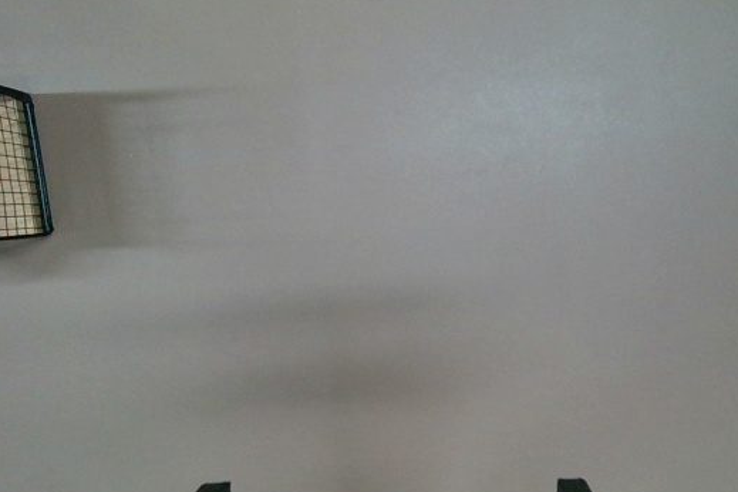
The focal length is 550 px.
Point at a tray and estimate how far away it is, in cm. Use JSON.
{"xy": [9, 158], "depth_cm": 59.9}
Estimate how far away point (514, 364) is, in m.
0.656
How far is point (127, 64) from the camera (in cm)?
60.4
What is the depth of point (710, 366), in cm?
65.1
